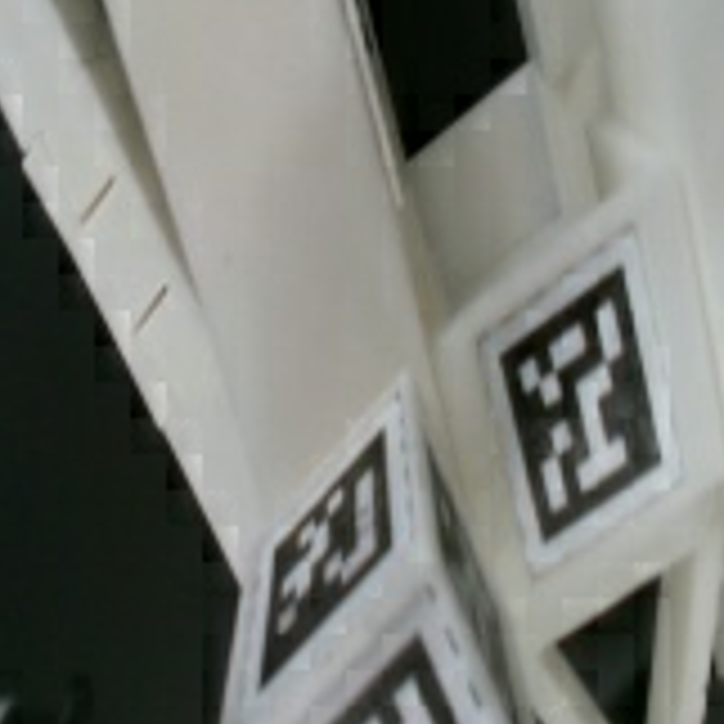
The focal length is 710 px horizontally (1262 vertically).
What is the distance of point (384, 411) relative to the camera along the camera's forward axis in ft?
0.347

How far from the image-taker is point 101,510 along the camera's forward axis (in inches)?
8.47

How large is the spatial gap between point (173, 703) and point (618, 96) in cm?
17.2

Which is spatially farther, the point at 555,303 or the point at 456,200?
the point at 456,200

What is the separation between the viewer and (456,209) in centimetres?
21.1

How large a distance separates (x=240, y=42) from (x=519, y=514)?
61mm

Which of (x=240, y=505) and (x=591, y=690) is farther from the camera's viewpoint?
(x=591, y=690)

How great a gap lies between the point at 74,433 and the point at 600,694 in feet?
0.569

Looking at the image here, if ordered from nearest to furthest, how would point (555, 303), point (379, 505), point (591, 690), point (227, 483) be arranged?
point (379, 505) < point (555, 303) < point (227, 483) < point (591, 690)

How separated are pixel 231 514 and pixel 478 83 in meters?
0.099

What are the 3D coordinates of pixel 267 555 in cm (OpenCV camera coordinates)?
(-1.4, 1.6, 10.7)

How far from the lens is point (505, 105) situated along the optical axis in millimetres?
206

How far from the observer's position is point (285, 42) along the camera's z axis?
0.103m

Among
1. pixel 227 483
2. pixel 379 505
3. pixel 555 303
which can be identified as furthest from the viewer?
pixel 227 483

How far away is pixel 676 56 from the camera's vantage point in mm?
104

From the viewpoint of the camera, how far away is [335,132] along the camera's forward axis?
105 millimetres

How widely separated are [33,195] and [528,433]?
152 millimetres

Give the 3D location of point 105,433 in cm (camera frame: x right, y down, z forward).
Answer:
(-7.7, 1.2, 21.2)

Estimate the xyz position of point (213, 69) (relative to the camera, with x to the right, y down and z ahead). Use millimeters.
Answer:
(-21, -24, 103)

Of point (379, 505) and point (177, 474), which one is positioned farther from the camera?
point (177, 474)

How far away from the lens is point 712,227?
0.109m

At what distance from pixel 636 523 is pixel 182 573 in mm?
146

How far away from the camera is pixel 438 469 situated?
0.335ft
